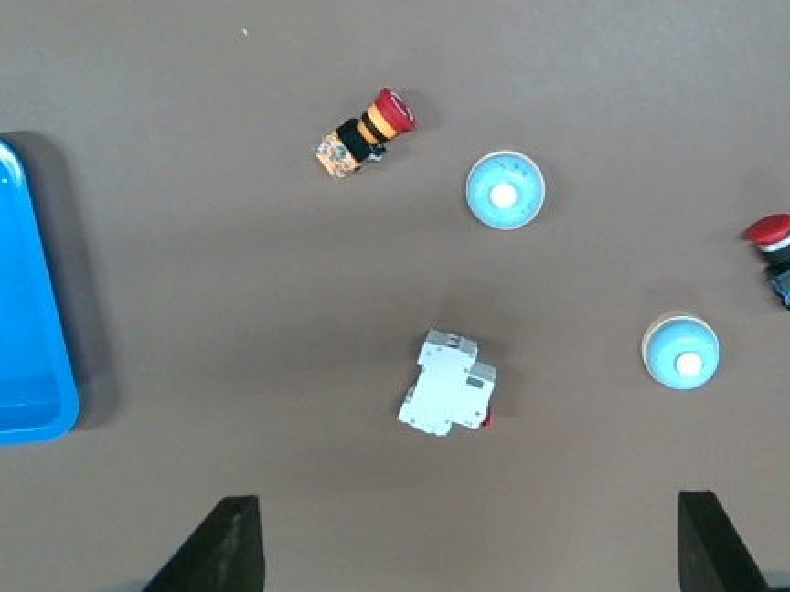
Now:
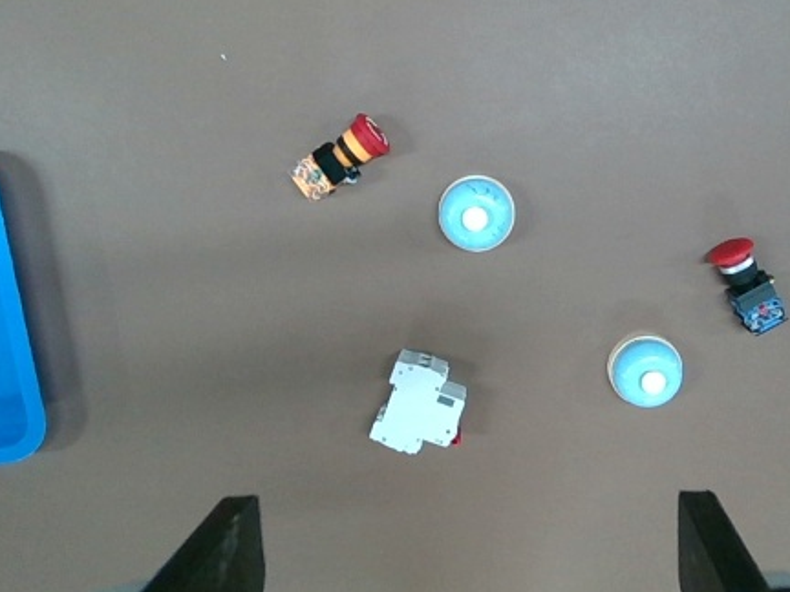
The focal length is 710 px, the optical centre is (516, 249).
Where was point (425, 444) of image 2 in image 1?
[454, 426]
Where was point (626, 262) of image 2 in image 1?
[660, 239]
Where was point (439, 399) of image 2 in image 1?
[468, 380]
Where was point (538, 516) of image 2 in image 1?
[570, 499]
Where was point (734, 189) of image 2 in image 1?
[774, 162]
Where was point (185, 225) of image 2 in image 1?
[210, 205]
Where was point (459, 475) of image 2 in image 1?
[490, 458]
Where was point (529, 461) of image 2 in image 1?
[560, 443]
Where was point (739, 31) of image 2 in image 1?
out of view
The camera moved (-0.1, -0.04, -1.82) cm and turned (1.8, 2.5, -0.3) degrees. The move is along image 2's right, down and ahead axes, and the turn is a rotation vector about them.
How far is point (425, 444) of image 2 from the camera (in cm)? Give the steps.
In image 1: (454, 426)
Lens distortion: small
Corrected for the turn = (454, 426) rotated by (-1.8, -2.5, 0.3) degrees = (421, 450)
Parallax in y = 450 - 444 = 6 px, too small to triangulate
Depth by eye ≈ 63.6 cm
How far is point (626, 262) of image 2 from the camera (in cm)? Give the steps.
In image 1: (660, 239)
Lens distortion: small
Corrected for the turn = (660, 239) rotated by (-1.8, -2.5, 0.3) degrees = (628, 262)
Parallax in x = 628 - 626 = 2 px, too small to triangulate
Depth by eye ≈ 61.3 cm
